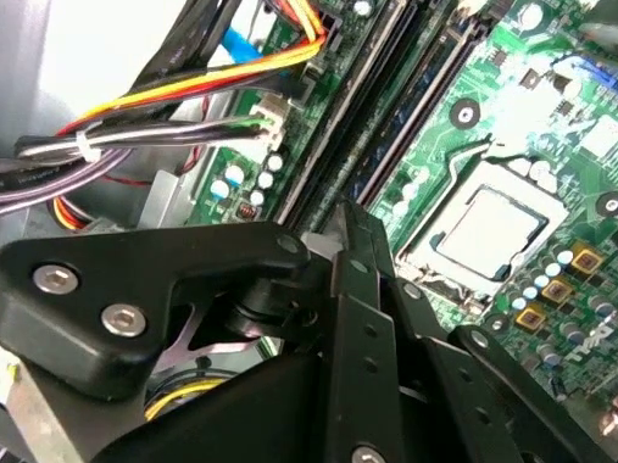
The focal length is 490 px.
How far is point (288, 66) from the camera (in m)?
0.154
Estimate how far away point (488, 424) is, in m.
0.084
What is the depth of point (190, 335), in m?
0.103
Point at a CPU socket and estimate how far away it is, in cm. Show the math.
Position in the image: (494, 222)
Edges: (443, 279), (528, 180)
Size in pixels = sqrt((528 - 443)**2 + (279 - 180)**2) = 130 px
Real size ~ 5.6 cm
Distance = focal length * real size / size in pixels = 490 * 5.6 / 130 = 21.1 cm
